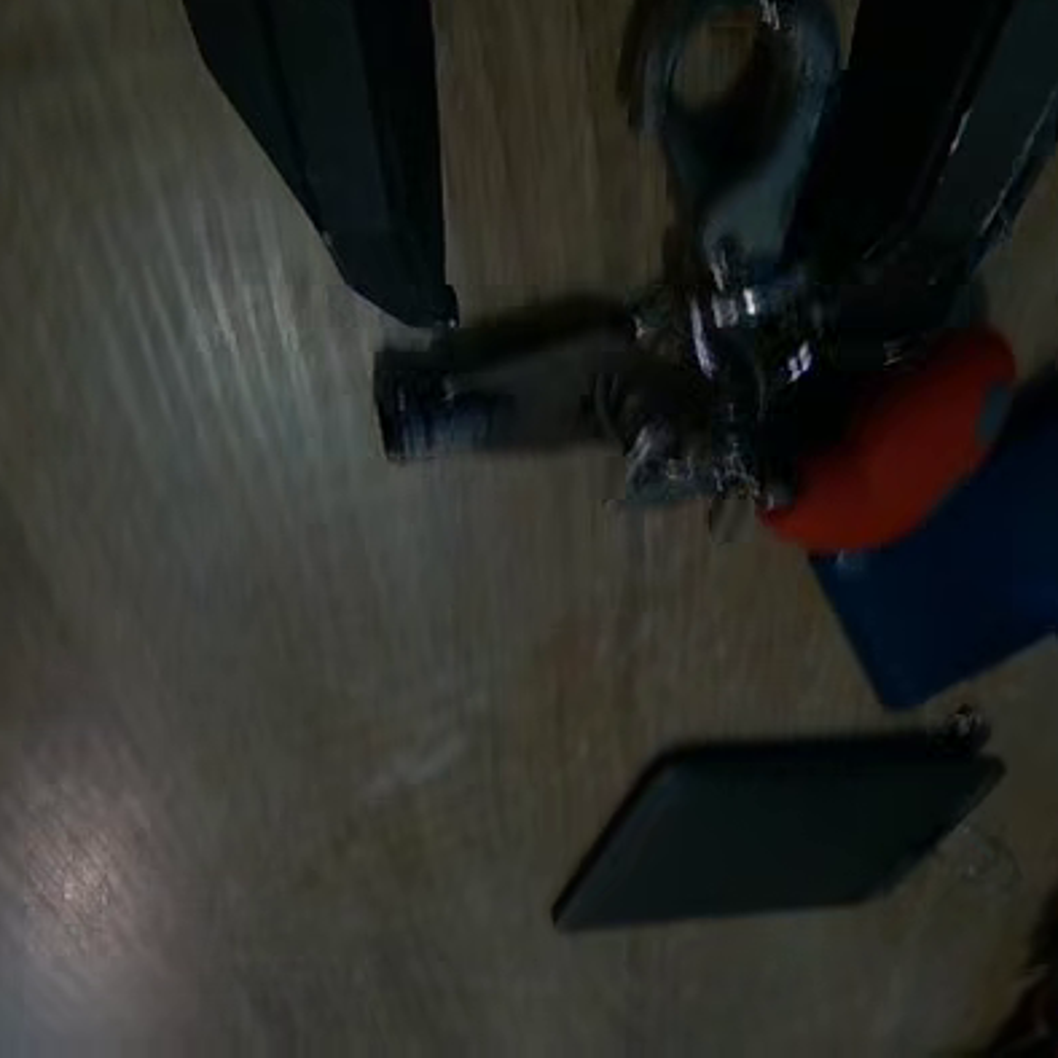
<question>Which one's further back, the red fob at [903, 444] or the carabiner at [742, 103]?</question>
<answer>The red fob.</answer>
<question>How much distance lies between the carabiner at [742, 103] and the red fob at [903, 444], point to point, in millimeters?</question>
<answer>56 millimeters.</answer>
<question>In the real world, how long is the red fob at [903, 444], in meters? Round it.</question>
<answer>0.04 meters.</answer>
